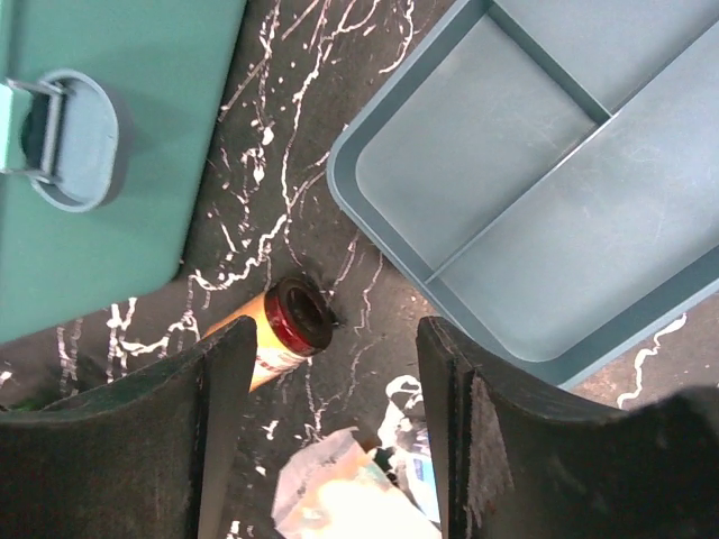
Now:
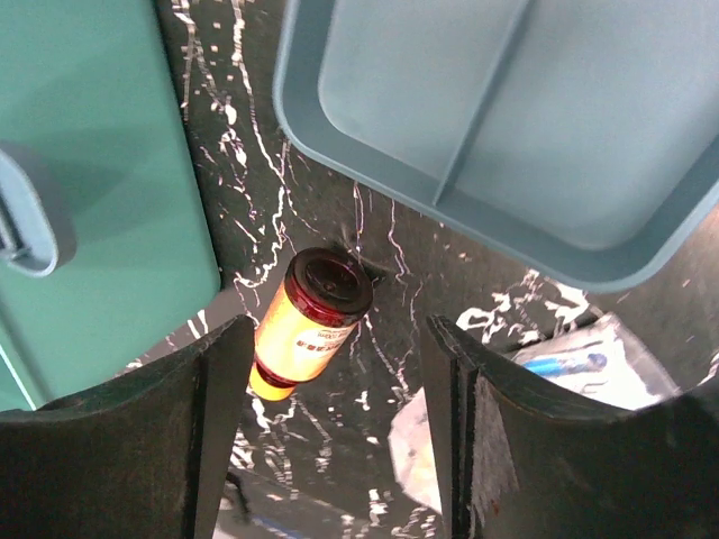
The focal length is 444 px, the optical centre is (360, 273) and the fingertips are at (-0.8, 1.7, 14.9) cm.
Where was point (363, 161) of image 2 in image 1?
[379, 226]
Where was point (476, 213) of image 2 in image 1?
[451, 303]
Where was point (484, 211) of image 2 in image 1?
[456, 304]
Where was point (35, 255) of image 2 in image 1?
[63, 188]
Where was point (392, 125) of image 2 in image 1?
[408, 210]
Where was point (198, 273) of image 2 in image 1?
[165, 257]
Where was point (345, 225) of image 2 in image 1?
[329, 268]
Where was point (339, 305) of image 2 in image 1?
[305, 335]
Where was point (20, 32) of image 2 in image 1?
out of view
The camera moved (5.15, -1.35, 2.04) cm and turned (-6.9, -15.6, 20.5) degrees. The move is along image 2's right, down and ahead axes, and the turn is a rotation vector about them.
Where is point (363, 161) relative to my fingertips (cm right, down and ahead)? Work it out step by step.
In image 1: (379, 226)
Lens distortion: small
Without the rotation = (379, 226) rotated by (6.9, 15.6, -20.5) degrees = (475, 142)
Shift in x = 475 − 363 = 112 px
Pixels from centre = 475 − 360 = 115 px
Depth = (focal length × move right − pixels from centre × move ahead) ÷ shift = (444 × 5.15 − 115 × 2.04) ÷ 112 = (2286.6 − 234.6) ÷ 112 = 2052 ÷ 112 = 18.3 cm
Right of the camera = (x − centre x) × depth ÷ focal length = (363 − 360) × 18.3 ÷ 444 = 0.1 cm
Down from the camera = (y − centre y) × depth ÷ focal length = (161 − 273) × 18.3 ÷ 444 = -4.6 cm
From the fingertips = (right, down, depth) − fingertips = (0.1, -4.6, 18.3) − (-0.8, 1.7, 14.9) = (0.9, -6.3, 3.4) cm
Between the fingers? no
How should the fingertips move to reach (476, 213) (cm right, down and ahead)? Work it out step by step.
In image 1: (451, 303)
Lens distortion: small
Without the rotation = (451, 303) rotated by (6.9, 15.6, -20.5) degrees = (581, 190)
Shift in x = 581 − 476 = 105 px
Pixels from centre = 581 − 360 = 221 px
Depth = (focal length × move right − pixels from centre × move ahead) ÷ shift = (444 × 5.15 − 221 × 2.04) ÷ 105 = (2286.6 − 450.84) ÷ 105 = 1835.76 ÷ 105 = 17.5 cm
Right of the camera = (x − centre x) × depth ÷ focal length = (476 − 360) × 17.5 ÷ 444 = 4.6 cm
Down from the camera = (y − centre y) × depth ÷ focal length = (213 − 273) × 17.5 ÷ 444 = -2.4 cm
From the fingertips = (right, down, depth) − fingertips = (4.6, -2.4, 17.5) − (-0.8, 1.7, 14.9) = (5.4, -4.1, 2.6) cm
Between the fingers? no
